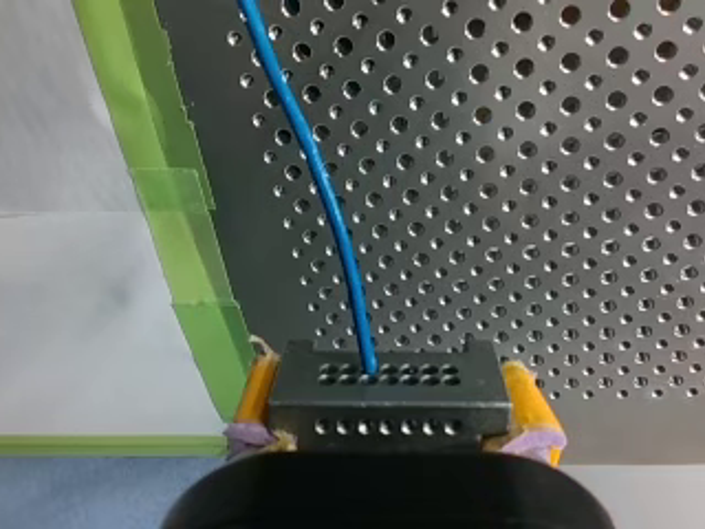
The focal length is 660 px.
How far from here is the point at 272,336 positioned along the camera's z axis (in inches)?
16.47

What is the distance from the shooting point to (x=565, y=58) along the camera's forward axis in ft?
0.96

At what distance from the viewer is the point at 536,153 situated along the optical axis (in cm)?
31.9

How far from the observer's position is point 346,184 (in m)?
0.35

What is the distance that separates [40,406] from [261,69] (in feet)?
1.09

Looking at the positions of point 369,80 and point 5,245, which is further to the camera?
point 5,245

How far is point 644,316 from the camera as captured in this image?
0.36 metres

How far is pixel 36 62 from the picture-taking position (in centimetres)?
34.0

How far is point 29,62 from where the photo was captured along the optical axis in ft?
1.12

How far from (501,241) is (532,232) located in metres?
0.02

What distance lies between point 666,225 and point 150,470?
0.47 meters

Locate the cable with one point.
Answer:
(324, 188)

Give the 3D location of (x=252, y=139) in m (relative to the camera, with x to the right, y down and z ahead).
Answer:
(-0.050, -0.063, 0.340)

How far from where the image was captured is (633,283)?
0.35 m

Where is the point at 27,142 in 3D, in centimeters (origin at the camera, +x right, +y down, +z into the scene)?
(-17.5, -6.6, 37.0)

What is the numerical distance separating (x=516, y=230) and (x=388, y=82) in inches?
4.01

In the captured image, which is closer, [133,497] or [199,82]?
[199,82]
